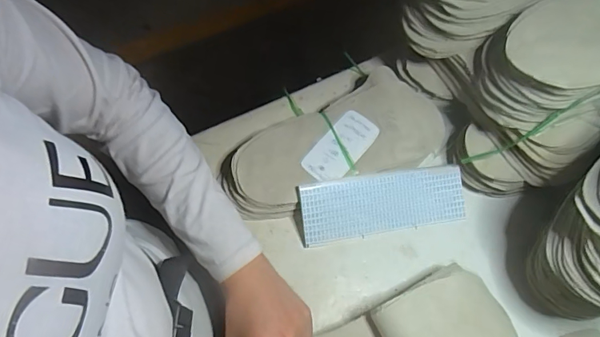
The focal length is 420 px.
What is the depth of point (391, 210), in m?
0.50
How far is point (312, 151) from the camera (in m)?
0.50
